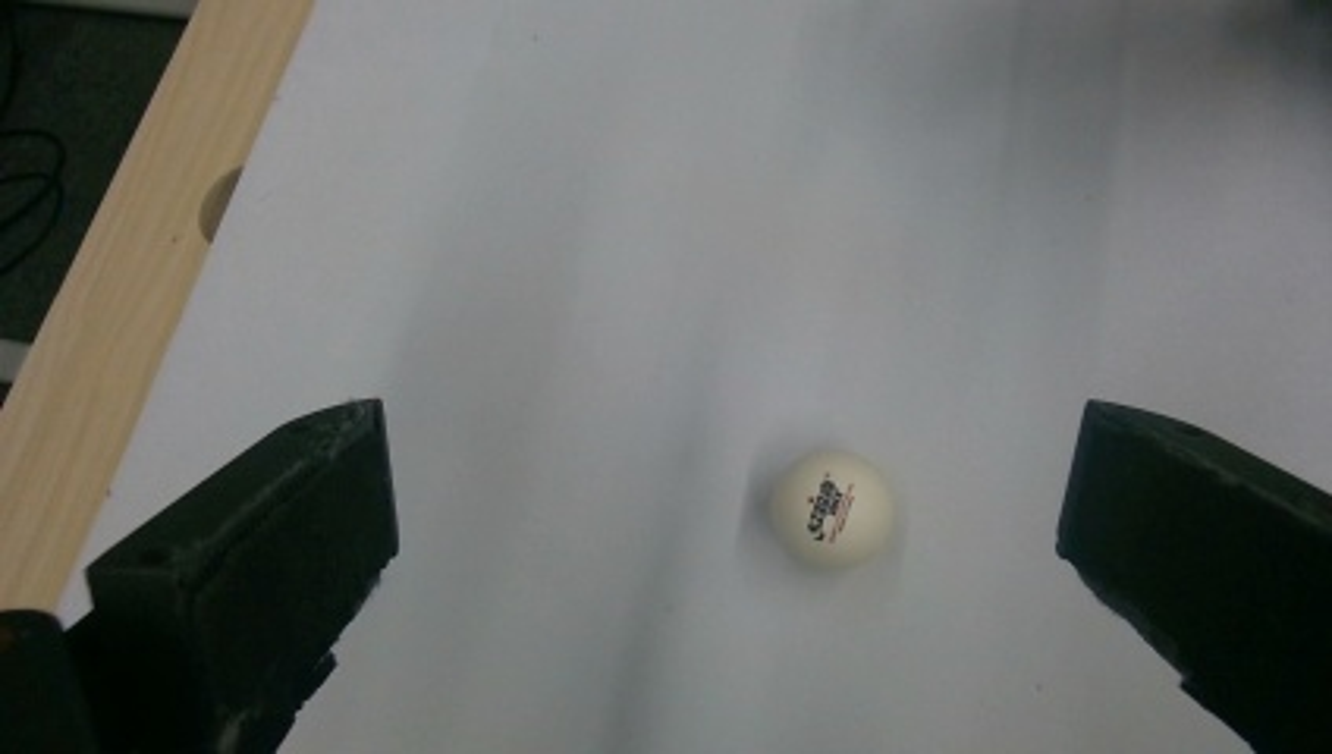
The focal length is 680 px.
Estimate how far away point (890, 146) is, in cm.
29.7
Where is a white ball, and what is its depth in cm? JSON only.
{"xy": [830, 507], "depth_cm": 21.6}
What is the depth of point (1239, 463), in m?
0.066
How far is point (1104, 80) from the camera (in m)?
0.291
